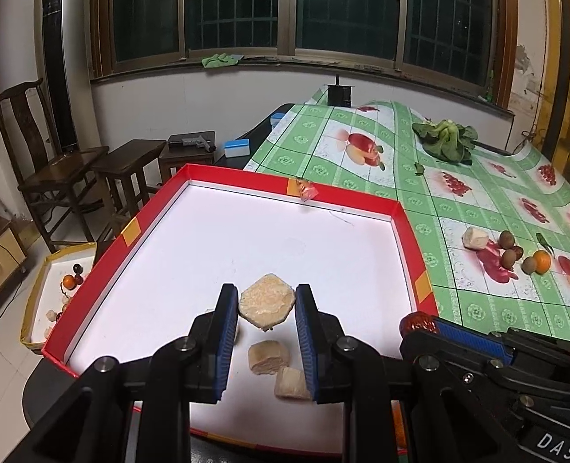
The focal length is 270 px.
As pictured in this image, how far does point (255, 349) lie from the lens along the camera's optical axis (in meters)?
0.15

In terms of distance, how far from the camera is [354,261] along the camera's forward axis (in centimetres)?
25.1

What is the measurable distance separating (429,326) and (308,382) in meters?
0.08

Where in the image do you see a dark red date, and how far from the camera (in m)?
(417, 322), 0.120 m

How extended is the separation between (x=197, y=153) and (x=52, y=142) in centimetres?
101.3

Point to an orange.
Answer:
[541, 261]

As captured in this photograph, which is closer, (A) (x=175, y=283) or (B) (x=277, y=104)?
(A) (x=175, y=283)

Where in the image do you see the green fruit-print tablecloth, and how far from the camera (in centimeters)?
(358, 160), 41.7 centimeters

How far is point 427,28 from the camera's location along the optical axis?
1102mm

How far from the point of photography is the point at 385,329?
0.639 ft

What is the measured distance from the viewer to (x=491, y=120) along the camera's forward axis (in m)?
1.14

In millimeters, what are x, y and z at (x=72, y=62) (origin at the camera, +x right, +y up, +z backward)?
(-1207, 971, -985)

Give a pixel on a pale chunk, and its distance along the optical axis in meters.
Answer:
(475, 238), 0.270 meters

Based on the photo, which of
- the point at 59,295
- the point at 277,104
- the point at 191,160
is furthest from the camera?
the point at 277,104

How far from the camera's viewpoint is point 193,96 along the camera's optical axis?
4.507ft

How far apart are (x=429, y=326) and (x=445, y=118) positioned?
4.952 ft

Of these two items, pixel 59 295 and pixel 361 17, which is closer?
pixel 59 295

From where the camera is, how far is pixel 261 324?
11.1 cm

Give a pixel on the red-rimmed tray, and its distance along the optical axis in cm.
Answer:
(407, 226), 26.7 cm

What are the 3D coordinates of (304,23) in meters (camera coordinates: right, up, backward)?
(0.133, 1.156, -1.204)

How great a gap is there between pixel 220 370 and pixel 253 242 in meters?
0.19

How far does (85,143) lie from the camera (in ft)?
4.32
